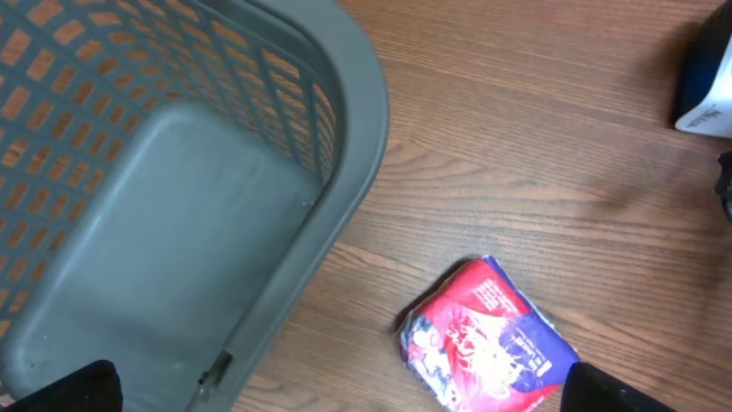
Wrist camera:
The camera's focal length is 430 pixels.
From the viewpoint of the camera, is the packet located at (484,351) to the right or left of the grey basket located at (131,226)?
right
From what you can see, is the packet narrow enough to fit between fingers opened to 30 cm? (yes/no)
Yes
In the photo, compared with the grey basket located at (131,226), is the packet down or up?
down
